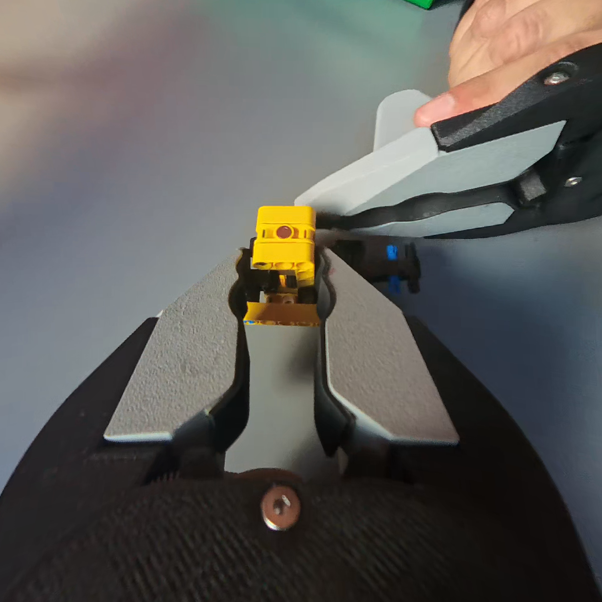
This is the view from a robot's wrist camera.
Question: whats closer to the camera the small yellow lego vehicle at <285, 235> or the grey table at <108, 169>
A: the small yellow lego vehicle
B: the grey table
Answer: A

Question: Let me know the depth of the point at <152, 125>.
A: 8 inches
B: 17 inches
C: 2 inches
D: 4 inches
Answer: A

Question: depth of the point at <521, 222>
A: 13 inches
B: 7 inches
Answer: B

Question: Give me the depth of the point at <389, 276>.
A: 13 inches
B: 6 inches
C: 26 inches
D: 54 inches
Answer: B

